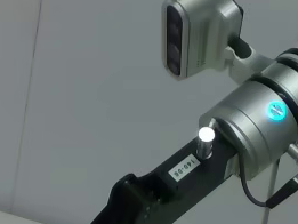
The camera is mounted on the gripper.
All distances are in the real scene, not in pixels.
The Euclidean distance from the spot at column 138, row 104 to the spot at column 72, row 15 measures 15 cm.
Along the camera's viewing axis, the spot at column 128, row 89 is 88 cm out.
The segment joining the spot at column 128, row 89 and the spot at column 233, row 190 has a length of 18 cm.
